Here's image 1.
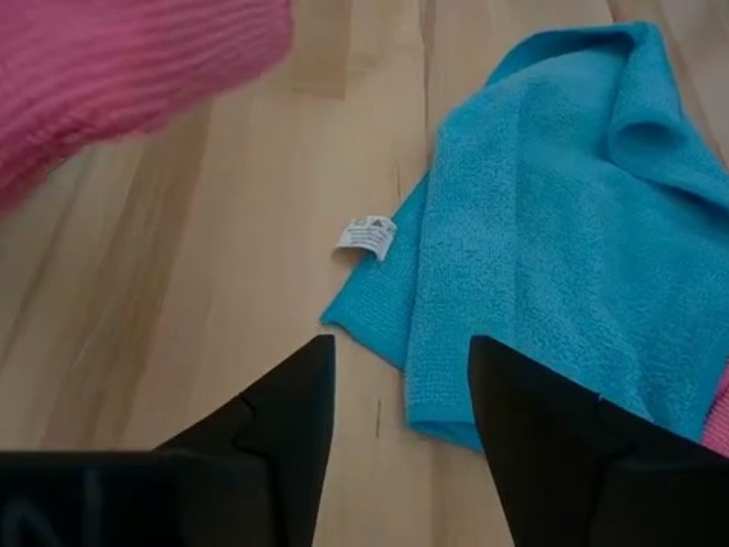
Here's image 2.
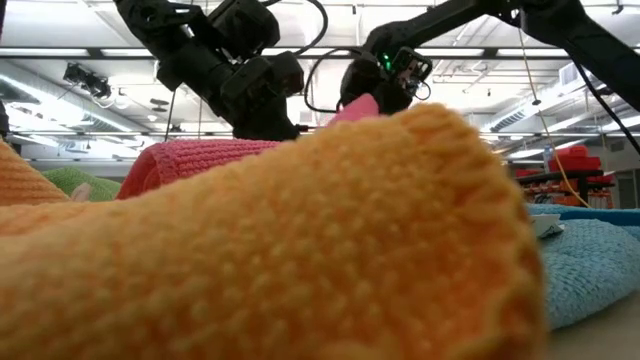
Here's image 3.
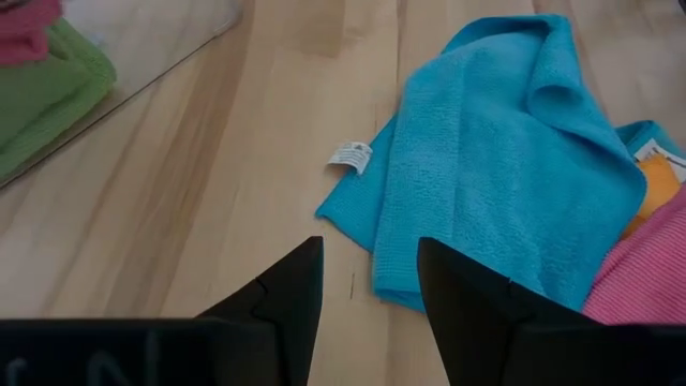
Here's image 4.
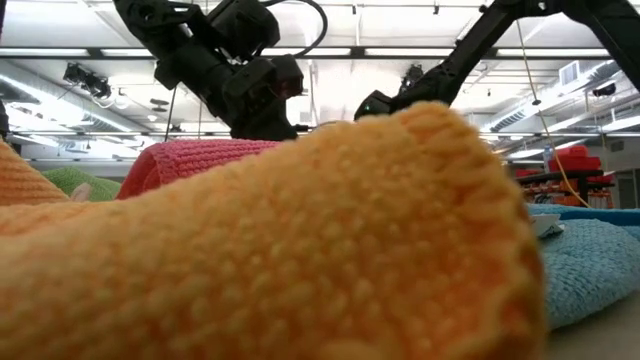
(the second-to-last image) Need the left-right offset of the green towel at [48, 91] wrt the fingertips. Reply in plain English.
161 mm to the left, more or less.
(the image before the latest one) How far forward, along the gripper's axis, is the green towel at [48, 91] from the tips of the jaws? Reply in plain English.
That'd be 84 mm.
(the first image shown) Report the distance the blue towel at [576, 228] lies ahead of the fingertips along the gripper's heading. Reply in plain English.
Roughly 122 mm.
